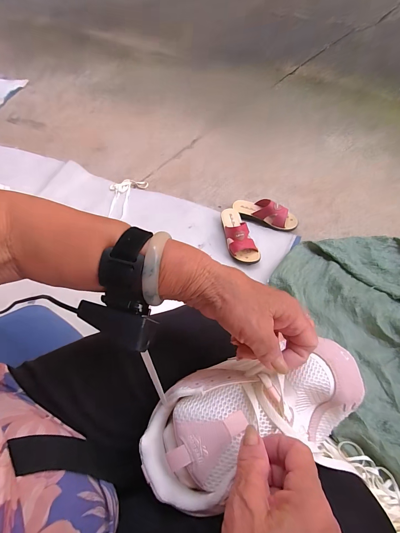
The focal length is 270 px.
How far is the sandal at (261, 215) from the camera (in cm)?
94.2
